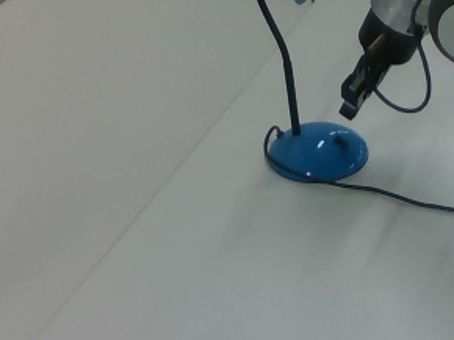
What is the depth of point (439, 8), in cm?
98.7
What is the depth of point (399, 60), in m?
1.16
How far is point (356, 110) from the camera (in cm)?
125.9
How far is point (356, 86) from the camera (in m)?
1.18
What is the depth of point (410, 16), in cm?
109.8
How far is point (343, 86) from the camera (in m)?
1.18
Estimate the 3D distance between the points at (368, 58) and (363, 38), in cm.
2.5
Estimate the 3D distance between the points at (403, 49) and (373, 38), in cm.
3.8
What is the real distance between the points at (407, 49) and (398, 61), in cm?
2.1
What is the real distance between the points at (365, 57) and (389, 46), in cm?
3.7
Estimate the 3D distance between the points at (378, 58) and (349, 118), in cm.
13.2
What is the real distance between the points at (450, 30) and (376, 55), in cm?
18.6
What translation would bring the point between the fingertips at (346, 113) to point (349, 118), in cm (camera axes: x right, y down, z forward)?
0.4, 0.7, -0.8
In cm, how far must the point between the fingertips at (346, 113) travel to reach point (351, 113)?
1.8
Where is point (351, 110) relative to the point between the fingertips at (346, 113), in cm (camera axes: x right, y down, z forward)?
0.5, -0.1, -2.6
